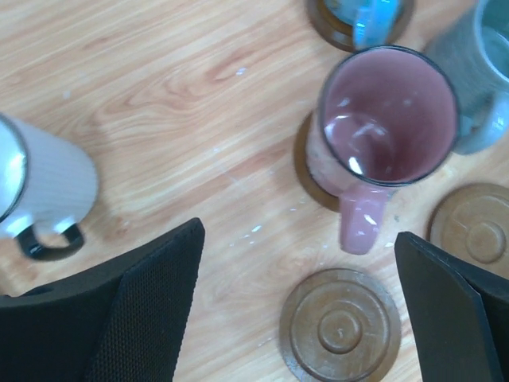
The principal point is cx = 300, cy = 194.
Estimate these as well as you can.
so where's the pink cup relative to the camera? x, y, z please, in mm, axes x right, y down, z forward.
(74, -64, 300)
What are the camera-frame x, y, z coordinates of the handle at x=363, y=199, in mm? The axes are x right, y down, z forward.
(38, 3, 210)
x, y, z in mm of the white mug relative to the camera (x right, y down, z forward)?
(-176, -14, 217)
